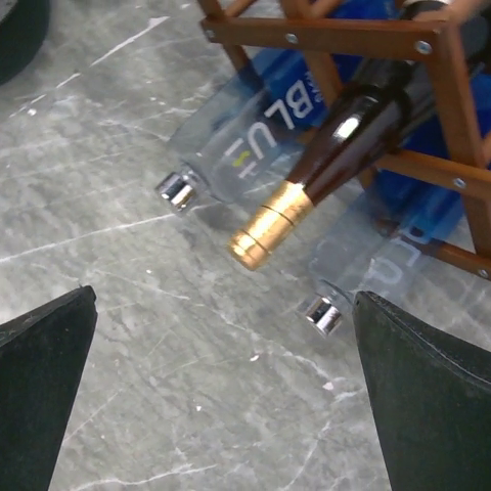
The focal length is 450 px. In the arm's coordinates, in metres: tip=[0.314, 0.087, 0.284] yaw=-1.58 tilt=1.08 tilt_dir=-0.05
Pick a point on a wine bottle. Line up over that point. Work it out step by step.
Wine bottle: pixel (329, 153)
Spot straight below the gripper: (211, 324)
Offset right in the picture ≈ 0.077 m
Offset up in the picture ≈ 0.111 m
Picture right, in the arm's axes = (cos(yaw), sin(yaw)) = (cos(-1.58), sin(-1.58)) = (-0.009, -1.000)
Picture up, in the arm's axes = (-sin(yaw), cos(yaw)) = (1.000, -0.009)
Move = offset right × picture right + offset up × picture up = 0.077 × (-0.009, -1.000) + 0.111 × (1.000, -0.009) = (0.110, -0.078) m
Target = tip + move = (0.314, 0.087) + (0.110, -0.078) = (0.424, 0.009) m
Distance to move = √(0.110² + (-0.078)²) = 0.135 m
Lined up before moving (within 0.02 m)? 0.135 ≥ 0.02, so no
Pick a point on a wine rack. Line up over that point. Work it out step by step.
Wine rack: pixel (329, 33)
Spot straight below the gripper: (211, 324)
Offset right in the picture ≈ 0.070 m
Offset up in the picture ≈ 0.177 m
Picture right, in the arm's axes = (cos(yaw), sin(yaw)) = (cos(-1.58), sin(-1.58)) = (-0.009, -1.000)
Picture up, in the arm's axes = (-sin(yaw), cos(yaw)) = (1.000, -0.009)
Move = offset right × picture right + offset up × picture up = 0.070 × (-0.009, -1.000) + 0.177 × (1.000, -0.009) = (0.176, -0.072) m
Target = tip + move = (0.314, 0.087) + (0.176, -0.072) = (0.490, 0.015) m
Distance to move = √(0.176² + (-0.072)²) = 0.190 m
Lined up before moving (within 0.02 m)? 0.190 ≥ 0.02, so no
